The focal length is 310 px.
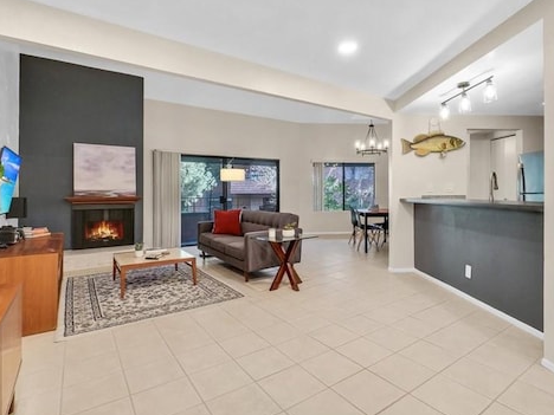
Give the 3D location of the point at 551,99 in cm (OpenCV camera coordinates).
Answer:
(187, -73, 196)

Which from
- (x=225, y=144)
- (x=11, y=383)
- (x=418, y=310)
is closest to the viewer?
(x=11, y=383)

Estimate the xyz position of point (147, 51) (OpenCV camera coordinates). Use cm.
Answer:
(-114, -140, 281)

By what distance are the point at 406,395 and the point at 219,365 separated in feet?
4.07

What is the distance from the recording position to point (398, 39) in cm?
275

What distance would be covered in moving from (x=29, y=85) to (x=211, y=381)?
5.20m

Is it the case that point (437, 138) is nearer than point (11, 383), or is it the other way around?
point (11, 383)

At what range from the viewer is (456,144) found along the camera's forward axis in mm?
4326

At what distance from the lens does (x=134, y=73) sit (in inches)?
217

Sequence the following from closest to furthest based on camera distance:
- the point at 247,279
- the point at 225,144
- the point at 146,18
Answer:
the point at 146,18, the point at 247,279, the point at 225,144

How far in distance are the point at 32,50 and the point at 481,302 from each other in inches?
267

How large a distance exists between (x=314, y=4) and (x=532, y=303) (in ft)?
10.1

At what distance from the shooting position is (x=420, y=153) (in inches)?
173

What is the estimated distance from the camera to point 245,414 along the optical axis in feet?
5.89

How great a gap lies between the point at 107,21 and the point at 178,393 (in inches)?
113

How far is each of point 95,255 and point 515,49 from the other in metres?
5.99

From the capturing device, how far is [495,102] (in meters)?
3.94

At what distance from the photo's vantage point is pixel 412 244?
180 inches

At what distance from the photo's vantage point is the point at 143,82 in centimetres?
571

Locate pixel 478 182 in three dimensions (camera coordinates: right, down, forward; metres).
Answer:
(4.34, -0.54, 6.38)

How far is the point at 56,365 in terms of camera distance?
7.78 feet

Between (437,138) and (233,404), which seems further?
(437,138)

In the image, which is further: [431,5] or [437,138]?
[437,138]
